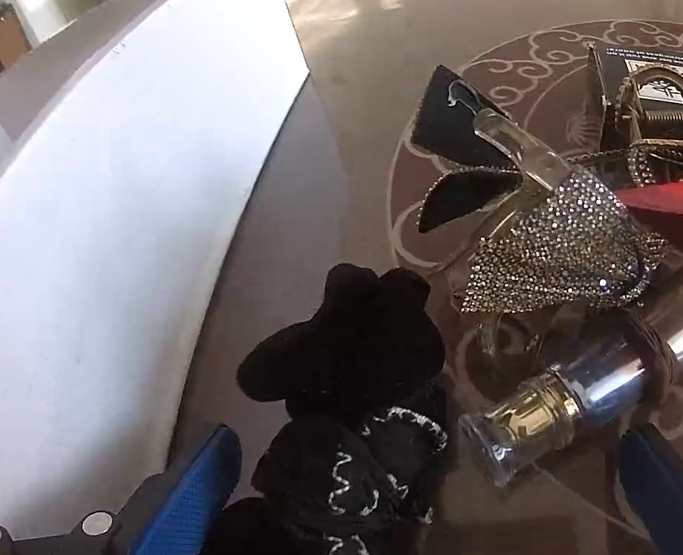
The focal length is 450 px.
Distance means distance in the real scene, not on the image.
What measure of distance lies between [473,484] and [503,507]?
1.1cm

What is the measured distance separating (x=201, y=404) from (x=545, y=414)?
0.115 metres

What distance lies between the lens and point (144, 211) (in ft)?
0.478

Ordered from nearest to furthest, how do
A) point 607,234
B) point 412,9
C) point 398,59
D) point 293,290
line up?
point 607,234, point 293,290, point 398,59, point 412,9

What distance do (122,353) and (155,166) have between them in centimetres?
6.5

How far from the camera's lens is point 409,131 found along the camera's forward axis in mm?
205

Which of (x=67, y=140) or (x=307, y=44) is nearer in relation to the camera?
(x=67, y=140)

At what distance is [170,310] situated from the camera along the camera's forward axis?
0.518 ft

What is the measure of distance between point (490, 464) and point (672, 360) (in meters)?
0.057

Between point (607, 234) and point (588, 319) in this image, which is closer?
point (607, 234)

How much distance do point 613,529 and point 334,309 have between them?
0.094m

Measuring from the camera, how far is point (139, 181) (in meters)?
0.143

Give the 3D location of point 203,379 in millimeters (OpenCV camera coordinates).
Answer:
(-52, 37, 159)

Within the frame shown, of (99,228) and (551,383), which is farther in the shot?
(99,228)

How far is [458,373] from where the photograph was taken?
0.130 m

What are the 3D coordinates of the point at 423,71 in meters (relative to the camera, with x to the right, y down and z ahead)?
(0.043, -0.118, 0.237)

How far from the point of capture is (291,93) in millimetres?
254

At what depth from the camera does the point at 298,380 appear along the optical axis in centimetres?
10.6

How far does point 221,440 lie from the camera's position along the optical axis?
107 millimetres

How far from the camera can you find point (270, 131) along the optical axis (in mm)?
232

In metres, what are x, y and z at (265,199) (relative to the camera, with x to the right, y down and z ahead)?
(-0.036, -0.036, 0.207)

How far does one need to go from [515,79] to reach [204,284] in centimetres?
18.4

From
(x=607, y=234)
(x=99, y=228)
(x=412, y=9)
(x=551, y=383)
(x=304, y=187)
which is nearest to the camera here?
(x=607, y=234)
